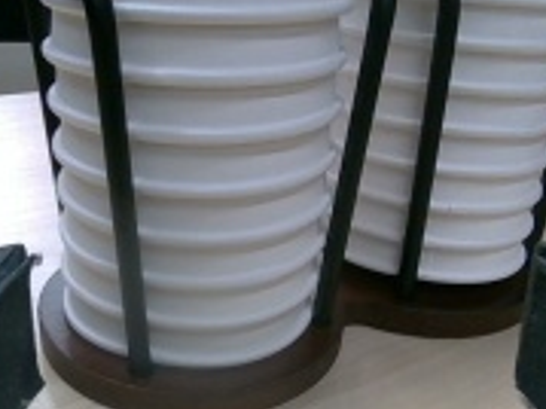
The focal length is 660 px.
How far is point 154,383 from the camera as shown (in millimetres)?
191

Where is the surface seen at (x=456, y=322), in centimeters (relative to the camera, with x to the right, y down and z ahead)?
(6.5, 4.3, 24.4)

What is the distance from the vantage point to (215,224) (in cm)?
17.8

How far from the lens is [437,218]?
0.237 metres

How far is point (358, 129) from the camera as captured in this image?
199mm

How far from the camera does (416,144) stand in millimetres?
227

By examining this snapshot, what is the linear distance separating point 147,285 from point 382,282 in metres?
0.101

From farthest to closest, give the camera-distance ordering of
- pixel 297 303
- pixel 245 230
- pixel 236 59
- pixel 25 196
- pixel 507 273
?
pixel 25 196
pixel 507 273
pixel 297 303
pixel 245 230
pixel 236 59

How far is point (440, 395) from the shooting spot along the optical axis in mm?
215

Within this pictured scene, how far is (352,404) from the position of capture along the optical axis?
0.207 m

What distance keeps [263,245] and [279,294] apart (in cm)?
2.1

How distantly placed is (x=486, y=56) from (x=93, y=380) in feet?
0.521

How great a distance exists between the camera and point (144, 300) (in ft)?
0.612

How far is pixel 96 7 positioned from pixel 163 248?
0.065 m

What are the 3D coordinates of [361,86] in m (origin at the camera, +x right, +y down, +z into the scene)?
(0.025, -0.033, 0.195)

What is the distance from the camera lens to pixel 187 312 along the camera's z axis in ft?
0.619

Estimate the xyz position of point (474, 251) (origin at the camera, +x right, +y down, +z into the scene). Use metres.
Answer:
(0.071, 0.017, 0.242)

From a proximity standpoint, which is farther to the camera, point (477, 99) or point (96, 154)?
point (477, 99)

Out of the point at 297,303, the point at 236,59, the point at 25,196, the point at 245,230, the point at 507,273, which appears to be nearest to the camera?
the point at 236,59

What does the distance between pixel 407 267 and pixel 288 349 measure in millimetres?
57

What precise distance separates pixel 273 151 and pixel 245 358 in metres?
0.066

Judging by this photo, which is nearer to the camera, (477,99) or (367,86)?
(367,86)
